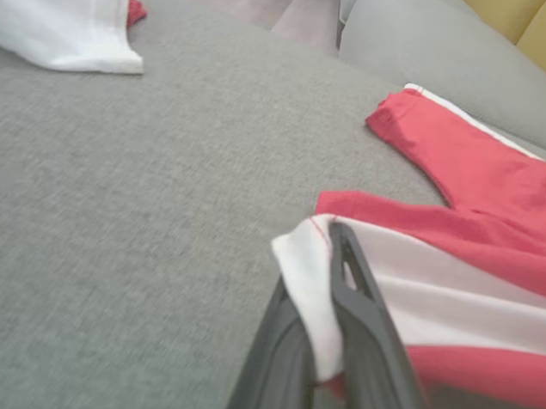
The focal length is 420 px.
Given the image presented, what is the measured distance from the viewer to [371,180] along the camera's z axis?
24.8cm

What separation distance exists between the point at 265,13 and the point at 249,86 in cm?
167.8

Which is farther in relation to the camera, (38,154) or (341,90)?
(341,90)

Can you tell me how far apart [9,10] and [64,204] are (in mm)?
120

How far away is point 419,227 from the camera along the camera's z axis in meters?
0.20

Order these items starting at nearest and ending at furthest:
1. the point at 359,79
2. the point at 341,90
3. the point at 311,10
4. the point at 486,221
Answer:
the point at 486,221, the point at 341,90, the point at 359,79, the point at 311,10

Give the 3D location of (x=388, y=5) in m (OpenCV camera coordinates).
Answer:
(0.306, -0.530, 1.084)

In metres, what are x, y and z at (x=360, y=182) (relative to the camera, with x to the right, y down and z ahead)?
(0.051, -0.013, 0.241)

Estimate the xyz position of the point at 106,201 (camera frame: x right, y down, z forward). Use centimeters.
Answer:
(-6.7, -0.1, 18.1)

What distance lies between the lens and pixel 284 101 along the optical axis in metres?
0.29

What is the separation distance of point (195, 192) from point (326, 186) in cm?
7.2

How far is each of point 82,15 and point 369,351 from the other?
27.1cm

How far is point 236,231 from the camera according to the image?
0.619ft

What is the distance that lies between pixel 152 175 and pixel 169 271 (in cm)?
5.2

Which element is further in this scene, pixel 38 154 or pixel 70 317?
pixel 38 154

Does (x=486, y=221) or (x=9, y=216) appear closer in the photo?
(x=9, y=216)

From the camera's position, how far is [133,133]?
0.21 metres

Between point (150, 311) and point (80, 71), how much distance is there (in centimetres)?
15.3

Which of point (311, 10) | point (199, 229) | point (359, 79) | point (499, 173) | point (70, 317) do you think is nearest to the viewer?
point (70, 317)

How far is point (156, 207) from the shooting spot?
18.6cm

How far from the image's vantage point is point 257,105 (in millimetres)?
272

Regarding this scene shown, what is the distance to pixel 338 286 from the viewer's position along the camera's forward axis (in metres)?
0.08

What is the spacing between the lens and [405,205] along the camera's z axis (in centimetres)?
20.1
